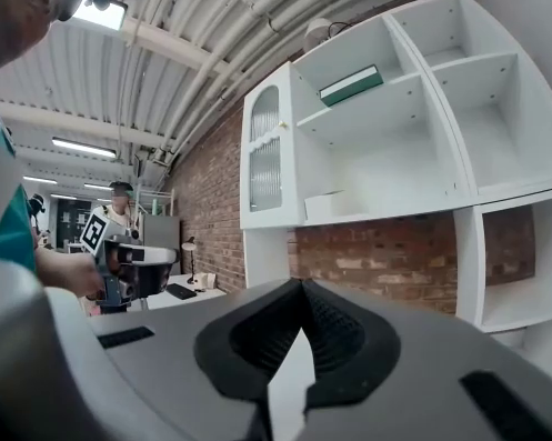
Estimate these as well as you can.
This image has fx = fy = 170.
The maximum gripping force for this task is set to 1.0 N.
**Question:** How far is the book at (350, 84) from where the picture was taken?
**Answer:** Around 31.3 centimeters.

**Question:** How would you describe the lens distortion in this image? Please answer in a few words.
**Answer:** Strong wide-angle, fisheye-like distortion

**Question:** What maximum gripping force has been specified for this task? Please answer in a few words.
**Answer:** 1.0 N

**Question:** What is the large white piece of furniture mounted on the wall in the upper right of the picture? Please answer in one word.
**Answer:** Cabinet

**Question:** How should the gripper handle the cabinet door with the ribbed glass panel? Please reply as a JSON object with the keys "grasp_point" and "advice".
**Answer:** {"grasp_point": "the small knob", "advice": "Pull gently and avoid pressing on the glass panel."}

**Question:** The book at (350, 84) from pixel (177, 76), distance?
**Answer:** Around 221.2 centimeters.

